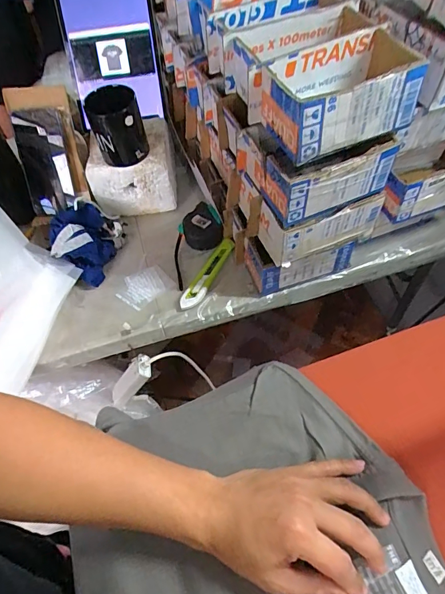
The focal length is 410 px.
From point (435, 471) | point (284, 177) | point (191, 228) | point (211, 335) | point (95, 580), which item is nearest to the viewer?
point (95, 580)

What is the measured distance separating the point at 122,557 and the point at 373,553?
217 mm

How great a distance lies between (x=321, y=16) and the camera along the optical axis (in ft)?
1.670

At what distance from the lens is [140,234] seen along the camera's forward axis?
777 millimetres

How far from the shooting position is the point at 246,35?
49.7 cm

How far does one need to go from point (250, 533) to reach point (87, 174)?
0.626 meters

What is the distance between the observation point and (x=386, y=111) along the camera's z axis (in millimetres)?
452

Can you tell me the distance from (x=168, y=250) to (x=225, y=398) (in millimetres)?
376

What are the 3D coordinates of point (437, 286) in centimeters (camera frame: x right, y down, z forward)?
(50.2, -2.5, 94.9)

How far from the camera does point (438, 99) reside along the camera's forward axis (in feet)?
1.685

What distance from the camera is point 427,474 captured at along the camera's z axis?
15.62 inches

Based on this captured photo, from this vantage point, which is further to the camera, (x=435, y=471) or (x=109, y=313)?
(x=109, y=313)

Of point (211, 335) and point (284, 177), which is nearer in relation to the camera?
point (284, 177)

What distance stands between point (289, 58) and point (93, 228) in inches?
17.40

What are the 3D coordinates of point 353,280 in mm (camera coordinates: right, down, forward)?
(228, -29, 706)

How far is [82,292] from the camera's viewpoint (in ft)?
2.341

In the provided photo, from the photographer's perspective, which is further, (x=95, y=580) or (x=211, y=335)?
(x=211, y=335)

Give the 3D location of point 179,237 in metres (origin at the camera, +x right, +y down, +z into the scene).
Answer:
(-0.080, -0.110, 0.749)

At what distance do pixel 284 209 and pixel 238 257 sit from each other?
0.661ft

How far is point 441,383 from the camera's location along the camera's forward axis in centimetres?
42.8

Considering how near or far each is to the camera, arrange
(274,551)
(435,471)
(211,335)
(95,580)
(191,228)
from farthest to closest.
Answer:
(211,335), (191,228), (435,471), (95,580), (274,551)

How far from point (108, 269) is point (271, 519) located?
529 mm

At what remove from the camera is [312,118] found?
421 millimetres
